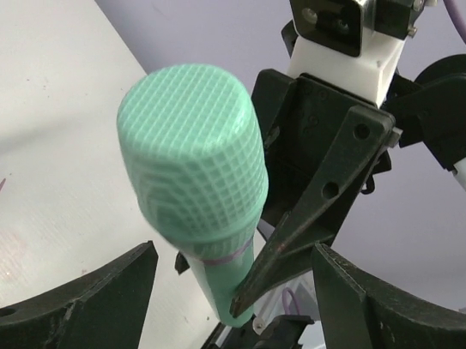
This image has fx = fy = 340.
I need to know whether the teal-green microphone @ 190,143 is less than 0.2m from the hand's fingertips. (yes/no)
yes
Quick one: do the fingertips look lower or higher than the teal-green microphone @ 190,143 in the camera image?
lower
